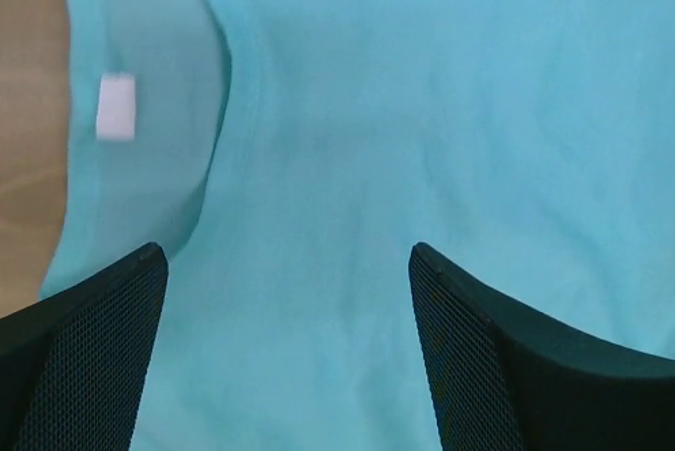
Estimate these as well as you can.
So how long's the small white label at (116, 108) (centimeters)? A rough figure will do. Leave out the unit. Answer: 3
